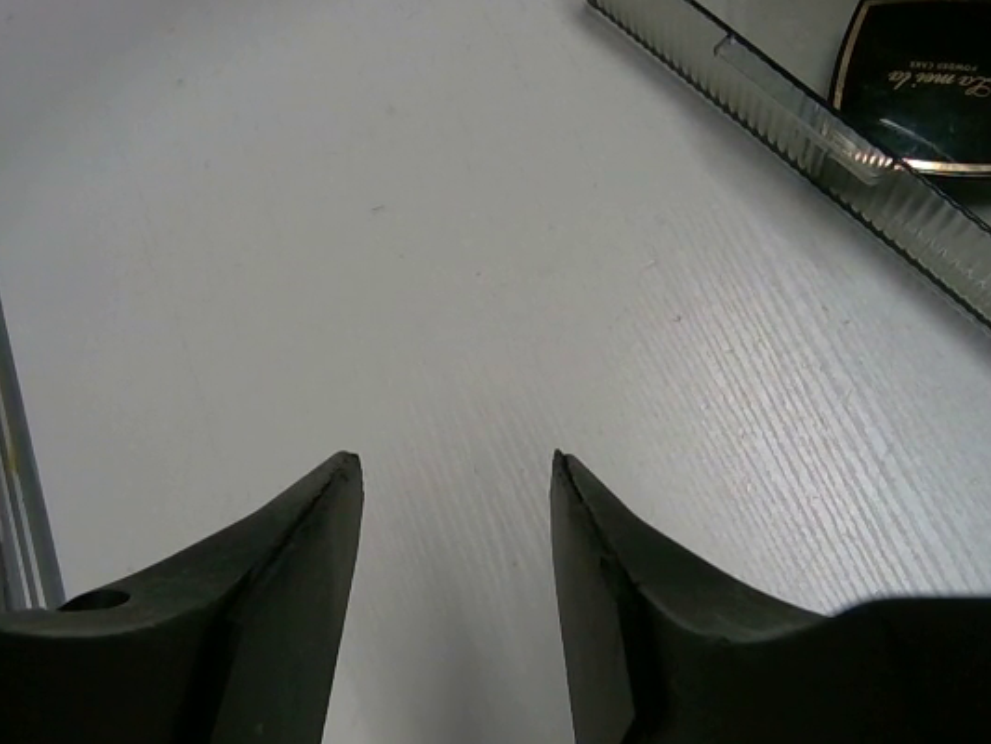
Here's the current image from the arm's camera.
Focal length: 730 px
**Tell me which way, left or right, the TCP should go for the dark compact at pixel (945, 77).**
right

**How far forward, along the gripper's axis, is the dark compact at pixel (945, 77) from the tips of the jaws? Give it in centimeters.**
15

